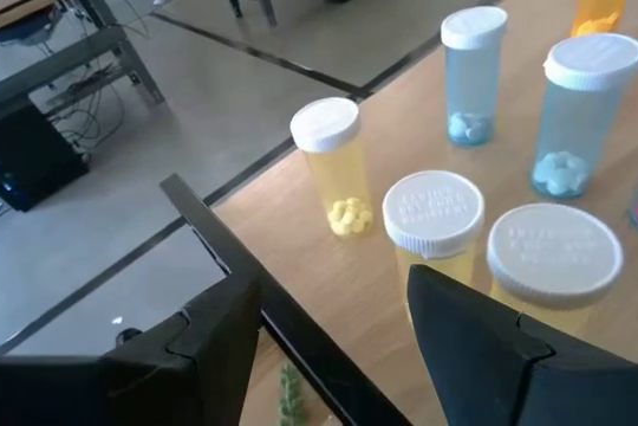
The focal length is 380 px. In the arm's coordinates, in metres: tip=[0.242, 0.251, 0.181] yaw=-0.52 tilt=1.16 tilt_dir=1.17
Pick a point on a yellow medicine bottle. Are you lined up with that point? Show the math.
Yellow medicine bottle: pixel (324, 126)
Spot straight below the gripper: (372, 361)
Gap right in the image ≈ 0.001 m
Gap up in the image ≈ 0.063 m
Image right, in the arm's axes = (cos(yaw), sin(yaw)) = (cos(-0.52), sin(-0.52)) = (0.868, -0.497)
Image up, in the arm's axes = (-sin(yaw), cos(yaw)) = (0.497, 0.868)
Move = gap right × image right + gap up × image up = 0.001 × (0.868, -0.497) + 0.063 × (0.497, 0.868) = (0.032, 0.054) m
Target = tip + move = (0.242, 0.251) + (0.032, 0.054) = (0.274, 0.305) m
Distance to move = √(0.032² + 0.054²) = 0.063 m
Lined up (within 0.02 m)? 0.063 ≥ 0.02, so no
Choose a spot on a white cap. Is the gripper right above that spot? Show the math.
White cap: pixel (435, 200)
Spot straight below the gripper: (372, 361)
Gap right in the image ≈ 0.030 m
Gap up in the image ≈ 0.016 m
Image right, in the arm's axes = (cos(yaw), sin(yaw)) = (cos(-0.52), sin(-0.52)) = (0.868, -0.497)
Image up, in the arm's axes = (-sin(yaw), cos(yaw)) = (0.497, 0.868)
Move = gap right × image right + gap up × image up = 0.030 × (0.868, -0.497) + 0.016 × (0.497, 0.868) = (0.034, -0.001) m
Target = tip + move = (0.242, 0.251) + (0.034, -0.001) = (0.276, 0.250) m
Distance to move = √(0.034² + (-0.001)²) = 0.034 m
Lined up (within 0.02 m)? 0.034 ≥ 0.02, so no
